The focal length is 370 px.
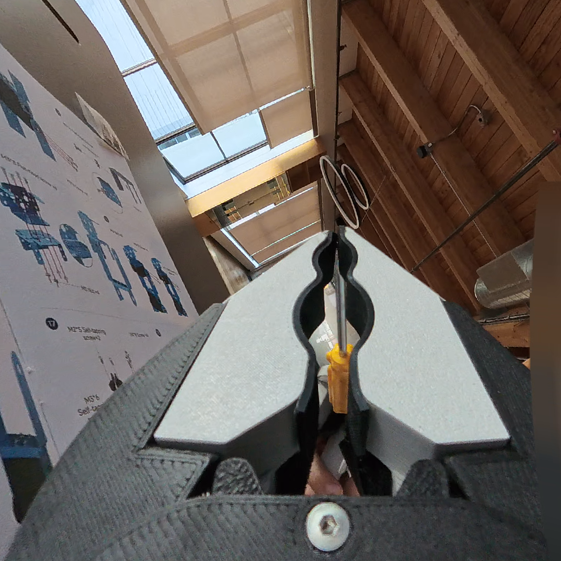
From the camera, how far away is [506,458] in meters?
0.058

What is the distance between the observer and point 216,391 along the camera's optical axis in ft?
0.254

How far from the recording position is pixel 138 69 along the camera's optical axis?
169.54 inches

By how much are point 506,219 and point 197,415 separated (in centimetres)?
405.9

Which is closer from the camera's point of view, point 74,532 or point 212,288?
point 74,532

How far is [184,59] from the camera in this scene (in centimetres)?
415.9

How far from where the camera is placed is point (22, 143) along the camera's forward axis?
0.210 metres

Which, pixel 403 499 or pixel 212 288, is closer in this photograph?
pixel 403 499

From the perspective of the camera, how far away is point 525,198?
119.80 inches

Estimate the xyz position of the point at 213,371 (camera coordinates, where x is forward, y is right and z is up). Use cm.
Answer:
(8.1, -1.3, -1.8)

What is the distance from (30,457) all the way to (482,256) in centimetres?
492.8

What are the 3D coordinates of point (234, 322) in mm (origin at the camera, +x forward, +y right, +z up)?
(93, -10, -10)

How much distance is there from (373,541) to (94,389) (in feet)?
0.460

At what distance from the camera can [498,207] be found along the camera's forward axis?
340.7 centimetres

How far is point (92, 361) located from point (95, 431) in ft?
0.343

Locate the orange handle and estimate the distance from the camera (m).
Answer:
(337,380), 0.221 m

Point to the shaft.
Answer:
(342,303)

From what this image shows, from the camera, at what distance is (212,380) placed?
0.262ft
